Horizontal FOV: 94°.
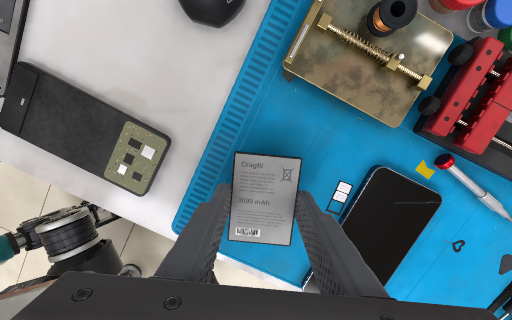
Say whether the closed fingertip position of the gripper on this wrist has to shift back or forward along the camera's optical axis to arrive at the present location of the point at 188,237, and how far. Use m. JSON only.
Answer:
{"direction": "back", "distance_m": 0.091}

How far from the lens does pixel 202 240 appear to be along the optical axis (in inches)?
4.45

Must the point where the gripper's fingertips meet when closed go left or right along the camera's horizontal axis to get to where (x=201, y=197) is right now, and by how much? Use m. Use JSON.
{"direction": "left", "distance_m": 0.061}

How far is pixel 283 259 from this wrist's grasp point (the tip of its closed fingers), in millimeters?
89

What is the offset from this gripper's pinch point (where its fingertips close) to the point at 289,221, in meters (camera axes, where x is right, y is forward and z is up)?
(0.022, 0.000, -0.018)

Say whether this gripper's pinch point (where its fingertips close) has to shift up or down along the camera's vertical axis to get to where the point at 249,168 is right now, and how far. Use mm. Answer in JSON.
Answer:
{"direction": "up", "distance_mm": 27}

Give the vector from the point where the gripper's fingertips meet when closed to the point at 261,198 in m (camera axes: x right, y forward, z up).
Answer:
(-0.002, -0.004, 0.002)

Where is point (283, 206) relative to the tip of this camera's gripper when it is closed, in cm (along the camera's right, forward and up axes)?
(1.7, -0.3, -0.5)

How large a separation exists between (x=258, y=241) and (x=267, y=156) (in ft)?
0.250

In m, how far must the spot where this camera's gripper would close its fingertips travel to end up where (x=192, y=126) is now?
0.097

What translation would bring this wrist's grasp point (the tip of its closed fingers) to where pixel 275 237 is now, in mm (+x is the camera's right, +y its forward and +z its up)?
(11, 3, -33)

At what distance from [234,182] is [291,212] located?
0.180 ft

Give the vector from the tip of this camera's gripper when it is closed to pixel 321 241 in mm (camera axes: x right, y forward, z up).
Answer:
(28, -80, -8)

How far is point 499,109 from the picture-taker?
194mm

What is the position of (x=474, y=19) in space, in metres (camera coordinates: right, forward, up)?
(0.181, 0.198, 0.117)

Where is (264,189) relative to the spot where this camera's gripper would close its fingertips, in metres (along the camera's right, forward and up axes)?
(0.001, -0.006, 0.010)

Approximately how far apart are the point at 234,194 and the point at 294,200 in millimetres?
51

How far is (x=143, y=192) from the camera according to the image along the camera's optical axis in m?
0.236

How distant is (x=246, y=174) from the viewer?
0.646 ft

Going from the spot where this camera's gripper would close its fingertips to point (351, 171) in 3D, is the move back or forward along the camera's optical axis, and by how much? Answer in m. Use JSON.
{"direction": "forward", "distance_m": 0.028}
